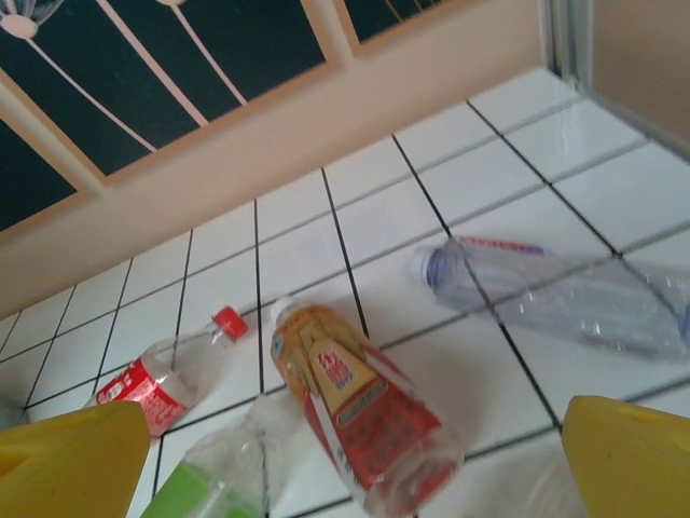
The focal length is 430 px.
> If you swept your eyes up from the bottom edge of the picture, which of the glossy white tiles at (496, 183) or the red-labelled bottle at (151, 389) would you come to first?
the red-labelled bottle
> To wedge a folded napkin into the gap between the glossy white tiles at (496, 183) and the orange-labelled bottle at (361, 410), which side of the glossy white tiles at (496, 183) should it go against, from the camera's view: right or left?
left
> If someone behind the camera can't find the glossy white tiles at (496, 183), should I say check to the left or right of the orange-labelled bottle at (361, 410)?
right
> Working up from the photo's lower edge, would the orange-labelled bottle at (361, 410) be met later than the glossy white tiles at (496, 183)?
no
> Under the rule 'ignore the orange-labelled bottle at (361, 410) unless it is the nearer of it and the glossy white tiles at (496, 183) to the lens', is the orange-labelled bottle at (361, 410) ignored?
no
